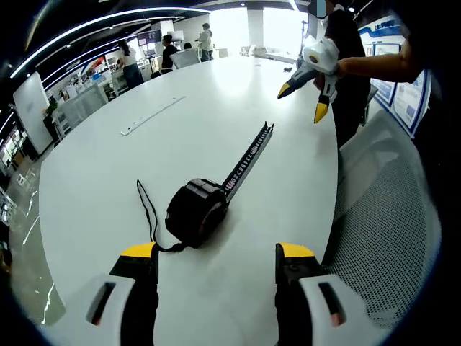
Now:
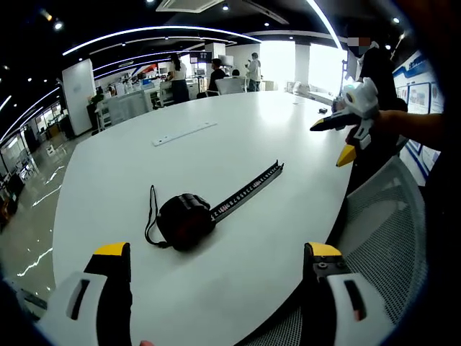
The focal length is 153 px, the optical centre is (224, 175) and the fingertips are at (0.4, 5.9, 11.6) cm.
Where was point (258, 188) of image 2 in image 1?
[257, 154]
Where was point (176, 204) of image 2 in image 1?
[187, 196]
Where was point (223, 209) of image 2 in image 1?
[230, 185]
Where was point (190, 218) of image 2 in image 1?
[209, 207]
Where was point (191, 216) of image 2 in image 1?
[210, 205]
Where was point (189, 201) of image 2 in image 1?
[201, 188]
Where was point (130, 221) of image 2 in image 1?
[127, 228]
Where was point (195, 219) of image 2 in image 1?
[214, 207]
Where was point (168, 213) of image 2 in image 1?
[180, 208]
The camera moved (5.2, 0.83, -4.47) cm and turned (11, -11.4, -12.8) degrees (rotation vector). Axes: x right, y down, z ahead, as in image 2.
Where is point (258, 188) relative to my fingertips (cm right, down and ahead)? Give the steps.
In image 1: (257, 154)
Lens distortion: small
With the camera's turn undone = (257, 154) rotated by (-11, 11.4, 12.8) degrees = (291, 195)
Disparity in x = 291 − 258 = 33 px
Pixels from centre = 291 − 224 = 67 px
Depth = (focal length × move right − pixels from centre × move ahead) / disparity = (153 × 5.2 − 67 × (-4.47)) / 33 = (795.6 − (-299.49)) / 33 = 1095.09 / 33 = 33.2 cm
Right of the camera ≈ 7.7 cm
Down from the camera ≈ 2.8 cm
Offset = (right, down, depth) − fingertips = (7.7, 2.8, 33.2) − (0.4, 5.9, 11.6) = (7.3, -3.1, 21.6) cm
Is that point where the fingertips would close? no
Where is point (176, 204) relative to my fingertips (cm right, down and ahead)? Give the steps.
In image 1: (187, 196)
Lens distortion: small
With the camera's turn undone = (187, 196) rotated by (-11, 11.4, 12.8) degrees = (210, 220)
Disparity in x = 210 − 176 = 34 px
Pixels from centre = 210 − 224 = -14 px
Depth = (focal length × move right − pixels from centre × move ahead) / disparity = (153 × 5.2 − (-14) × (-4.47)) / 34 = (795.6 − 62.58) / 34 = 733.02 / 34 = 21.6 cm
Right of the camera ≈ -7.1 cm
Down from the camera ≈ 4.2 cm
Offset = (right, down, depth) − fingertips = (-7.1, 4.2, 21.6) − (0.4, 5.9, 11.6) = (-7.5, -1.7, 10.0) cm
Is that point where the fingertips would close? no
